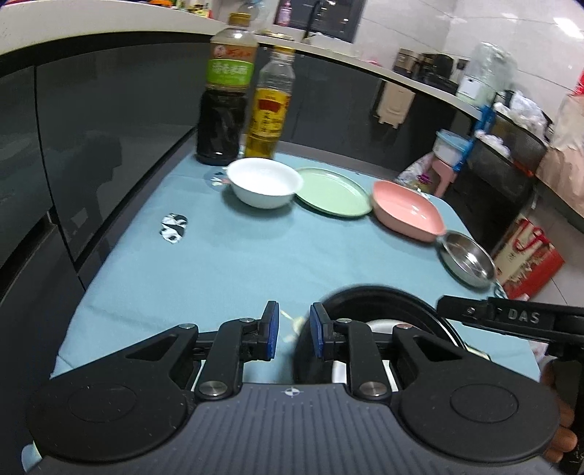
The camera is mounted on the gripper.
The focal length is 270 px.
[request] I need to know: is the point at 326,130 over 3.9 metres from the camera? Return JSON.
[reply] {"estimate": false}
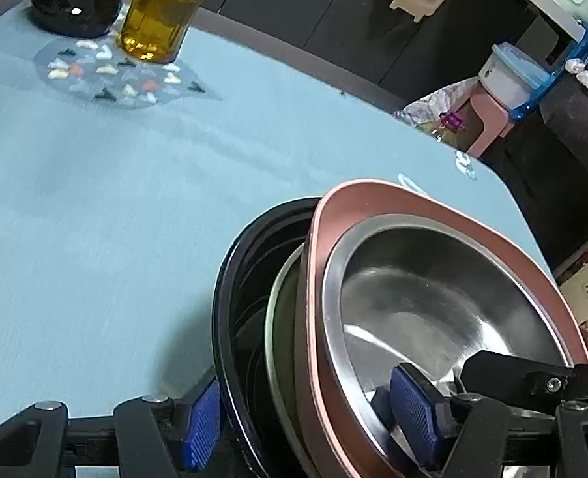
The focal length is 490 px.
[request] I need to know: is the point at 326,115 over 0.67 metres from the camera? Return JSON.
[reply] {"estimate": false}
